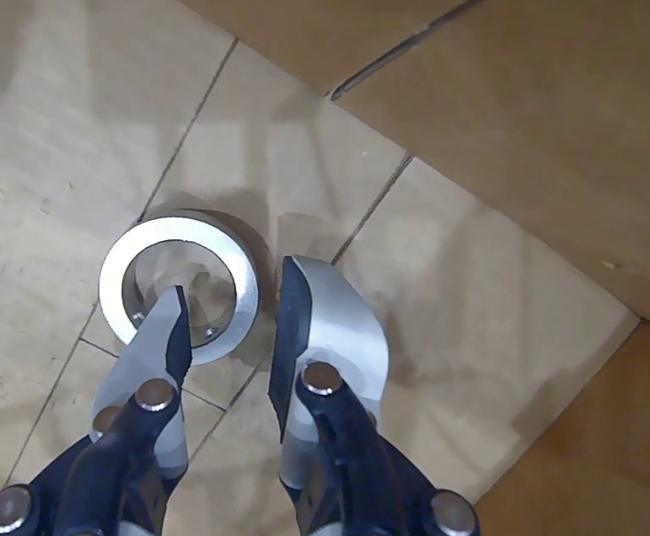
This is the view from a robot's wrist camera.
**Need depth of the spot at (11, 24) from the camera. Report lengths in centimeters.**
10.7 cm

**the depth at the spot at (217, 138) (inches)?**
5.1 in

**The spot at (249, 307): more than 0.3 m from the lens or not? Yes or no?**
No

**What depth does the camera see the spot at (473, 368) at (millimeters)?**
170 mm

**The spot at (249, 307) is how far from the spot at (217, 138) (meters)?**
0.057 m

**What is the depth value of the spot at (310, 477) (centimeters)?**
8.0 cm

